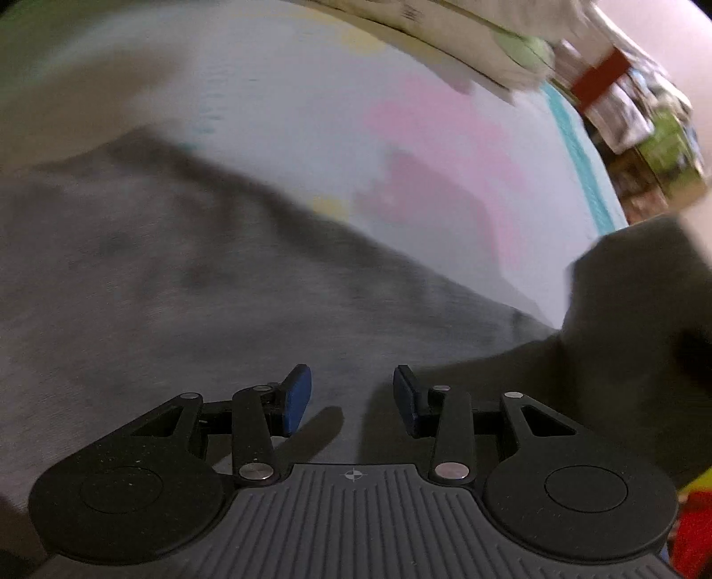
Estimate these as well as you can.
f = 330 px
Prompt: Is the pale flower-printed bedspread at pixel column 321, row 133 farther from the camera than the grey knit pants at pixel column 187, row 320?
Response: Yes.

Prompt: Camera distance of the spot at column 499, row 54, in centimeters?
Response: 41.9 centimeters.

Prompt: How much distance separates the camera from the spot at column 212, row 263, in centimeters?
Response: 17.1 centimeters.

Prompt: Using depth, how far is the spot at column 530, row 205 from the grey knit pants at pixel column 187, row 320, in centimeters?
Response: 37.9 centimeters.

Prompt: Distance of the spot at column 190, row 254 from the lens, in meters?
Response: 0.166 meters.

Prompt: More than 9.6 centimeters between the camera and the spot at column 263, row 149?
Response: Yes.

